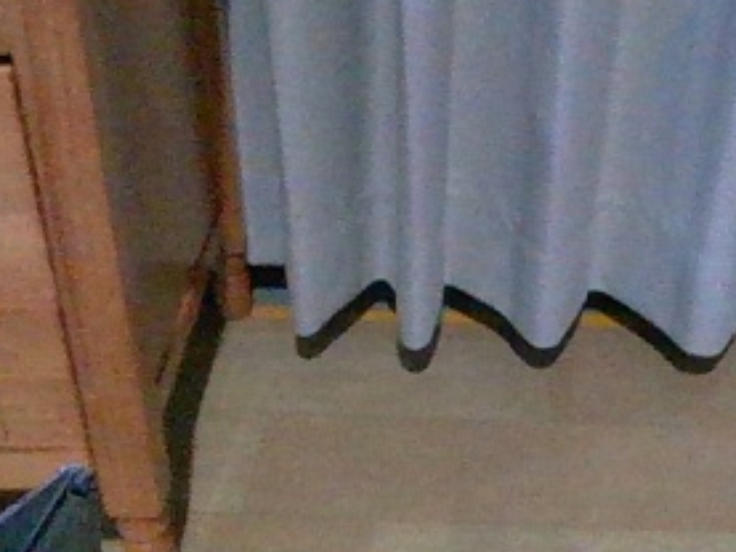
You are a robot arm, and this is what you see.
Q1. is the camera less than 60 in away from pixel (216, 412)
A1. yes

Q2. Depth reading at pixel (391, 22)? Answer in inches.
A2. approximately 34.3 in

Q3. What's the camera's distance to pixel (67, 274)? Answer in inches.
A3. approximately 23.7 in

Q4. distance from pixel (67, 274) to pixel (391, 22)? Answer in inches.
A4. approximately 15.3 in

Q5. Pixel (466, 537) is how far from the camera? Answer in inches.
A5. approximately 32.5 in

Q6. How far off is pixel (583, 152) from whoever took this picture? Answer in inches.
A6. approximately 34.6 in

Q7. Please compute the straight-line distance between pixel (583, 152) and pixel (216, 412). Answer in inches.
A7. approximately 15.7 in

